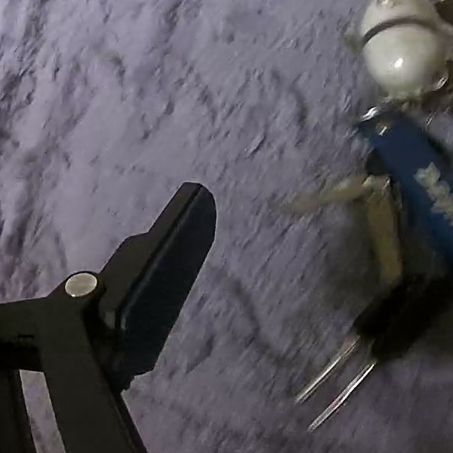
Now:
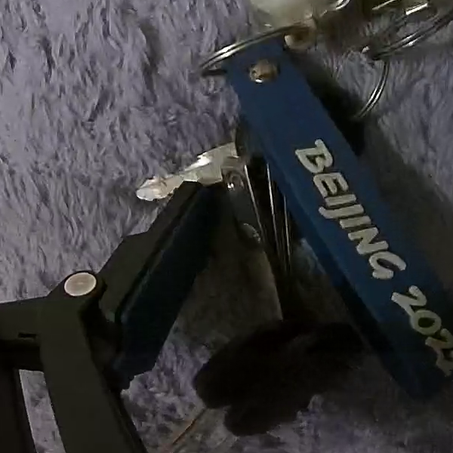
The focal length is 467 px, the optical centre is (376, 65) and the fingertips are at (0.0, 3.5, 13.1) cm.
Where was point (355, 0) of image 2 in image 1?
[446, 82]
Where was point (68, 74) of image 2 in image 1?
[231, 121]
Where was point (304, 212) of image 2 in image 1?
[421, 211]
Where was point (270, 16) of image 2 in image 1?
[391, 90]
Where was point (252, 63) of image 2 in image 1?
[380, 119]
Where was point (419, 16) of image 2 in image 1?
out of view
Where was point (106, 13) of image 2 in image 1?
[262, 78]
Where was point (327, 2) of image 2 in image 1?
[430, 83]
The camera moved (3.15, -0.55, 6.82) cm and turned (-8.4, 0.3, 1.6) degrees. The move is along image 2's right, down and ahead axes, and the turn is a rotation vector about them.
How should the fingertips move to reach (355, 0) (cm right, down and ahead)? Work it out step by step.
Same point in image 1: (446, 82)
Lens distortion: small
Without the rotation = (446, 82) rotated by (8.4, -0.3, -1.6) degrees = (443, 11)
Disparity in x = 443 - 355 = 88 px
Pixels from centre = 443 - 376 = 67 px
Depth = (focal length * move right - pixels from centre * move ahead) / disparity = (467 * 3.15 - 67 * 6.82) / 88 = (1471.05 - 456.94) / 88 = 1014.11 / 88 = 11.5 cm
Right of the camera = (x - centre x) * depth / focal length = (355 - 376) * 11.5 / 467 = -0.5 cm
Down from the camera = (y - centre y) * depth / focal length = (0 - 65) * 11.5 / 467 = -1.6 cm
Offset = (right, down, depth) - fingertips = (-0.5, -1.6, 11.5) - (0.0, 3.5, 13.1) = (-0.5, -5.1, -1.6) cm
If I closed now, would that point be between the fingertips? no
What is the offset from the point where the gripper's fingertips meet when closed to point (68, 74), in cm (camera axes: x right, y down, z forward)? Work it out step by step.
Same point in image 1: (231, 121)
Lens distortion: too large to triangulate
Depth by eye ~ 11.8 cm
Right of the camera ~ -9.3 cm
Down from the camera ~ 0.3 cm
Offset = (right, down, depth) - fingertips = (-9.3, 0.3, 11.8) - (0.0, 3.5, 13.1) = (-9.3, -3.2, -1.3) cm
If I closed now, would that point be between the fingertips? no
